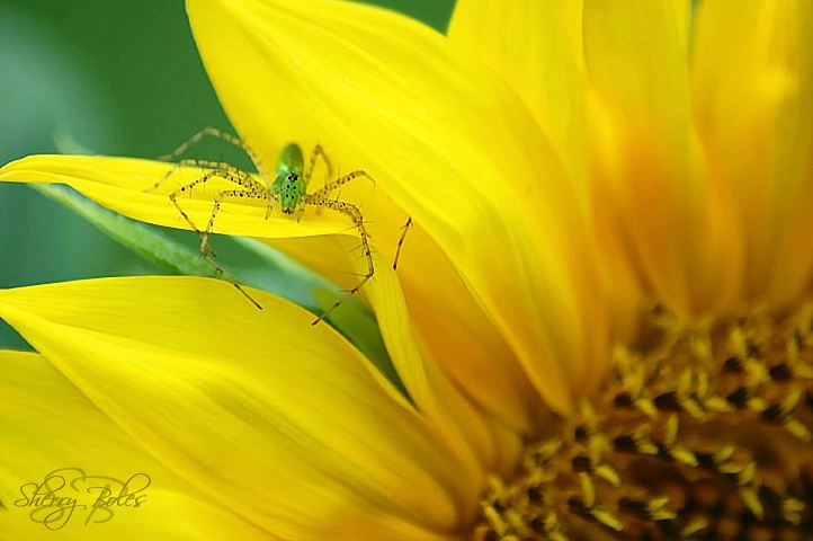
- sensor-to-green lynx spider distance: 24.3 centimeters.
